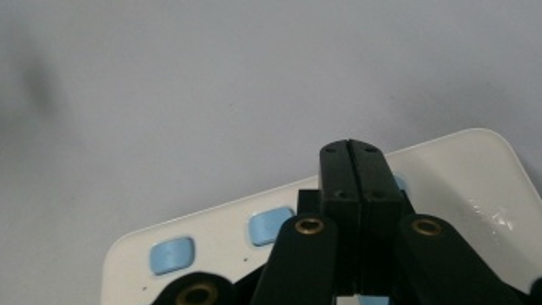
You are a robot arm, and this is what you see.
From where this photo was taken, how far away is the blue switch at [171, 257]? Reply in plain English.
Estimated at 5.4 inches.
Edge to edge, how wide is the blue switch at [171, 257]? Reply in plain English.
Just about 0.5 inches.
